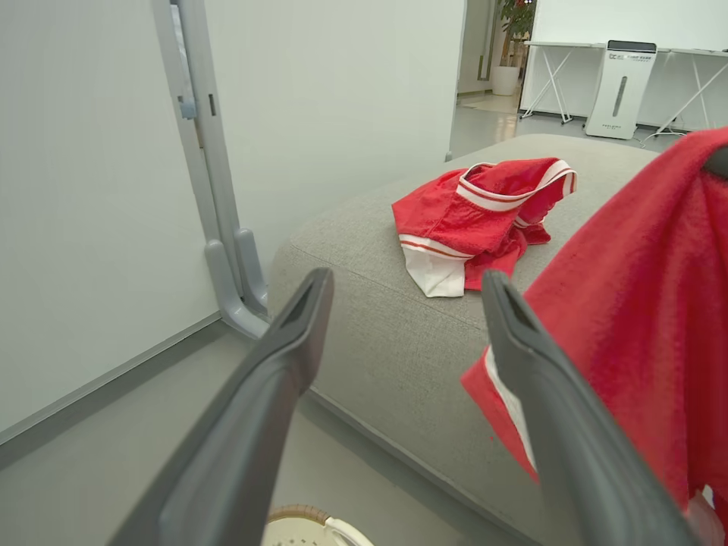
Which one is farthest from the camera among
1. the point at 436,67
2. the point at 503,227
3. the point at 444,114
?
the point at 444,114

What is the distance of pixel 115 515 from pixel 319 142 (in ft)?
2.515

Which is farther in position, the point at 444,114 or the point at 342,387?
the point at 444,114

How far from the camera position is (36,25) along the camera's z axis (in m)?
0.450

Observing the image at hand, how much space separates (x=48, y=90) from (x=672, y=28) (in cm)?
346.3

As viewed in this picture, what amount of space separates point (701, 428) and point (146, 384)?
827 mm

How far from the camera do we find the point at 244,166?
74.4cm

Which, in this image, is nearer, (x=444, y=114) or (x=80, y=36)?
(x=80, y=36)

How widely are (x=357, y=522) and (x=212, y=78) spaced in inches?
28.86

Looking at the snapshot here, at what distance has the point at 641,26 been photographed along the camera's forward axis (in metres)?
2.383

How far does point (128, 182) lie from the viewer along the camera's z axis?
597 mm

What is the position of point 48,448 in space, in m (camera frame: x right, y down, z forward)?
(-0.513, 0.286, 0.625)

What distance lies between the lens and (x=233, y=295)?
0.804 meters

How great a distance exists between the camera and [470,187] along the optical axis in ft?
1.233

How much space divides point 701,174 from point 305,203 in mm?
833

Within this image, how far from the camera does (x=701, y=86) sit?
7.631ft

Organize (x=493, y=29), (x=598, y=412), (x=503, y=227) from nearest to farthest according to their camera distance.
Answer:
(x=598, y=412) → (x=503, y=227) → (x=493, y=29)

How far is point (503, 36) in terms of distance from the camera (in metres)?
3.959

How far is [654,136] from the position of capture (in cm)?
258.0

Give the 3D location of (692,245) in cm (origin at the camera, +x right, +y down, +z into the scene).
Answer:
(12.4, -1.0, 12.8)

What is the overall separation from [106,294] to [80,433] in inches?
9.62

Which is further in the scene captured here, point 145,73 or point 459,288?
point 145,73

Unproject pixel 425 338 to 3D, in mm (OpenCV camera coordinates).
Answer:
(67, 71, 400)
